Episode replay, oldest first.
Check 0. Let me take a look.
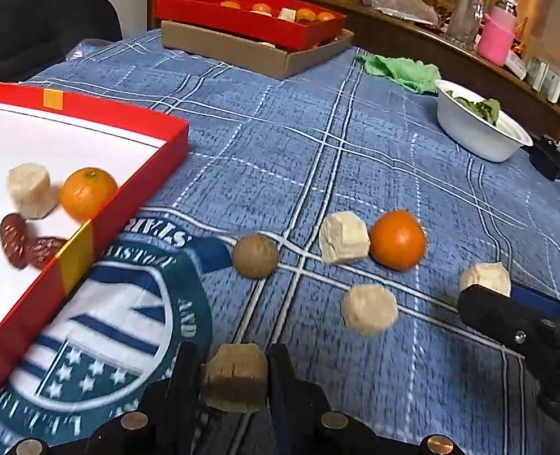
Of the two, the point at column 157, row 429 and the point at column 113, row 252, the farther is the point at column 113, row 252.
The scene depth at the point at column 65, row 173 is 19.9 centimeters.
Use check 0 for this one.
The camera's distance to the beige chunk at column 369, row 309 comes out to 16.1 centimeters.
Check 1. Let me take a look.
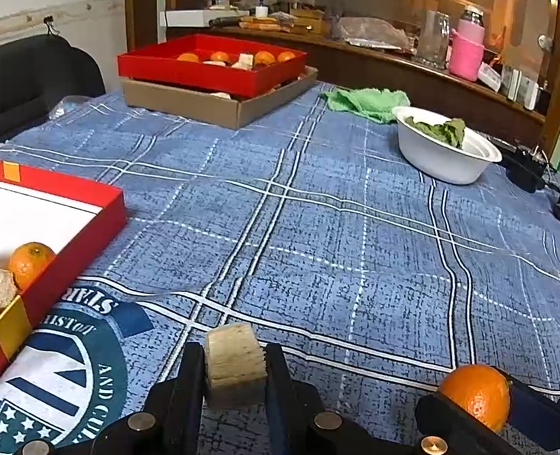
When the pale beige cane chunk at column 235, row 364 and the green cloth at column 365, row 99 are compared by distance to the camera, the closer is the pale beige cane chunk.
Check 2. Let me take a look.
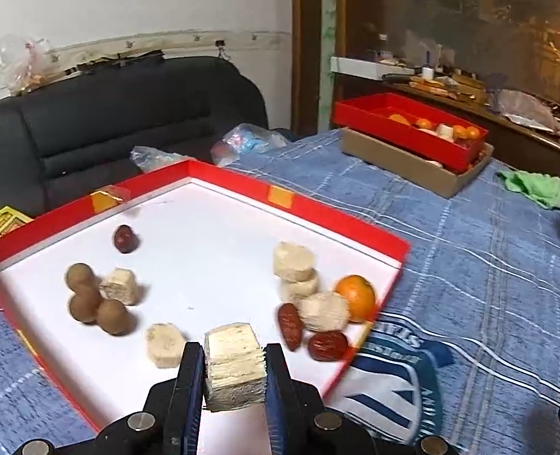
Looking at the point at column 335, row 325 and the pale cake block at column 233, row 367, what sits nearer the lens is the pale cake block at column 233, row 367.
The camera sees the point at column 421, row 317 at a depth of 24.9 centimeters.
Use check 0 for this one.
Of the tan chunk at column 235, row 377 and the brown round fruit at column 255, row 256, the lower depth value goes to the tan chunk.
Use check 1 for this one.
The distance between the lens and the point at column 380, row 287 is 22.1 centimeters.
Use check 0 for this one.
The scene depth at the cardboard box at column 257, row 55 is 39.5 centimeters.
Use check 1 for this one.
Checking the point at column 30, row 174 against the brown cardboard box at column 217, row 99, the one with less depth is the point at column 30, row 174.
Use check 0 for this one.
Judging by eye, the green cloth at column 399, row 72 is 51.5 centimeters from the camera.
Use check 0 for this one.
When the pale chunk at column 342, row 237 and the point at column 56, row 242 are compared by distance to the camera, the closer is the point at column 56, row 242.
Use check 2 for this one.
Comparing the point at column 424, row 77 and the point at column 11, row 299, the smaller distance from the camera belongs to the point at column 11, row 299.
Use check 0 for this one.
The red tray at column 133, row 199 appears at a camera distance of 18.2 centimeters.
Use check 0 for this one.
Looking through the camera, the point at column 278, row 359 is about 10.7 centimeters away.
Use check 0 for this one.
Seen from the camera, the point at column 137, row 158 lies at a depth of 22.8 centimeters.
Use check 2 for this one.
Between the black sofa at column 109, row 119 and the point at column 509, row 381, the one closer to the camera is the point at column 509, row 381.
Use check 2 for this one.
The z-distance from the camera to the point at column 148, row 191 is 35.2 centimeters.
